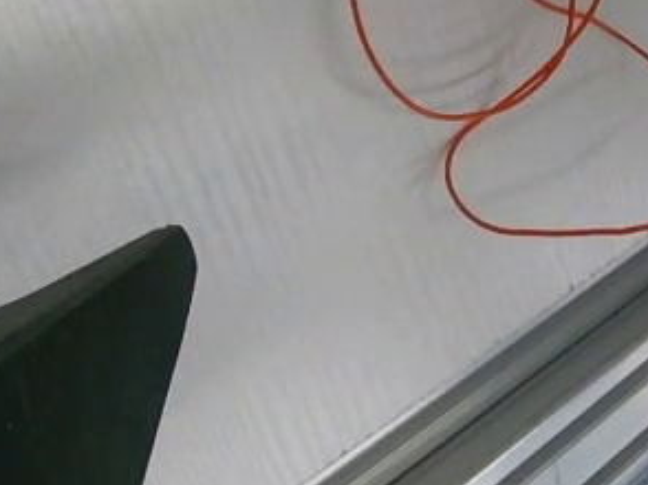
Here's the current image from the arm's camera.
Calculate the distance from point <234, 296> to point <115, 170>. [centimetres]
Roughly 4.9 centimeters.
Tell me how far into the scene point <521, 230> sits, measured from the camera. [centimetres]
It's about 29.0 centimeters away.
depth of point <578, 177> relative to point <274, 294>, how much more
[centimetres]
Approximately 4.7 centimeters.
